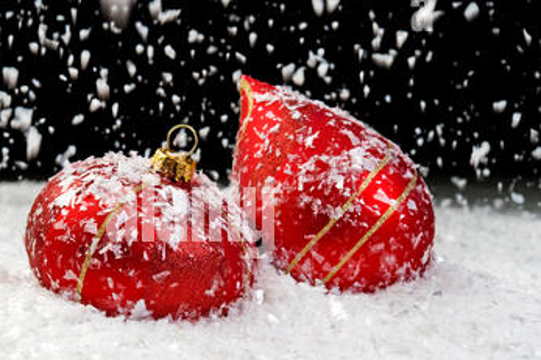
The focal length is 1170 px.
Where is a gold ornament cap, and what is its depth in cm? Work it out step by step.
Location: (175, 158)
Opposite edges: (169, 178), (186, 125)
Size in the image = √((186 - 169)² + (178 - 125)²) = 56 px
Real size ≈ 2.0 cm
Distance = focal length × real size / size in the image = 1170 × 2.0 / 56 = 41.8 cm
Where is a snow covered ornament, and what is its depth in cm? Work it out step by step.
Location: (141, 237)
Opposite edges: (28, 217), (254, 257)
Size in the image = √((254 - 28)² + (257 - 217)²) = 230 px
Real size ≈ 7.9 cm
Distance = focal length × real size / size in the image = 1170 × 7.9 / 230 = 40.2 cm
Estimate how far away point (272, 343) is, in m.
0.398
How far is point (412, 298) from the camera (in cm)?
43.0
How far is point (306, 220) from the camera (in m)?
0.421
